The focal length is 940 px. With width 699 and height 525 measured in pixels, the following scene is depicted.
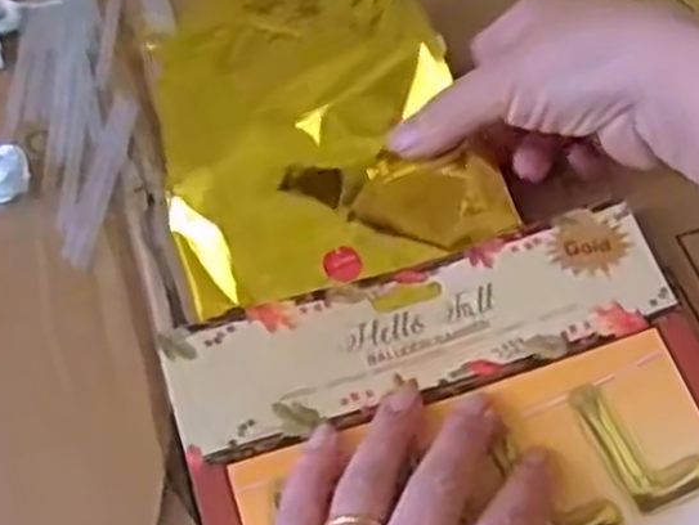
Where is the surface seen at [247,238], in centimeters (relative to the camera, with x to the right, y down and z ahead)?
(-4.0, -0.9, 37.0)

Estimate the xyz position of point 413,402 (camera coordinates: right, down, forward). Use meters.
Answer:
(0.023, 0.050, 0.337)

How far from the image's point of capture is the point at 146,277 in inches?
14.40

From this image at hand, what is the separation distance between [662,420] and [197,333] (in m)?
0.174

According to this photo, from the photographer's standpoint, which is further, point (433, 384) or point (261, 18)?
point (261, 18)

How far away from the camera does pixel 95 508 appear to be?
0.319m

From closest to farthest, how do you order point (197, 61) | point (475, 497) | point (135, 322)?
point (475, 497) → point (135, 322) → point (197, 61)

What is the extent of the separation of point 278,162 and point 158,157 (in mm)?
51

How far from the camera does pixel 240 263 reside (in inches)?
14.39

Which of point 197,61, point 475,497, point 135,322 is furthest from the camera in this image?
point 197,61

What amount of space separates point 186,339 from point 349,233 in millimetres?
77

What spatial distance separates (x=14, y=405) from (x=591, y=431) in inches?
8.11

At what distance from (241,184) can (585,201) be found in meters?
0.140

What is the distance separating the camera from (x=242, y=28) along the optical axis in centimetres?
42.4

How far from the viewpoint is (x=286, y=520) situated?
0.305m

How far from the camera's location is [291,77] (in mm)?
402

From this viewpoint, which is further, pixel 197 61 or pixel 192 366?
pixel 197 61

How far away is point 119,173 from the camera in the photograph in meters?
0.387

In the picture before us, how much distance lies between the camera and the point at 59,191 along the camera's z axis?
380 mm

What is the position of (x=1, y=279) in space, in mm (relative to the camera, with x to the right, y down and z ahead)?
(-132, 7, 358)

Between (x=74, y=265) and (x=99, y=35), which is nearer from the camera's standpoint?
(x=74, y=265)

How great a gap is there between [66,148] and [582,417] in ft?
0.767

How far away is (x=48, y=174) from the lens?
38.3 centimetres
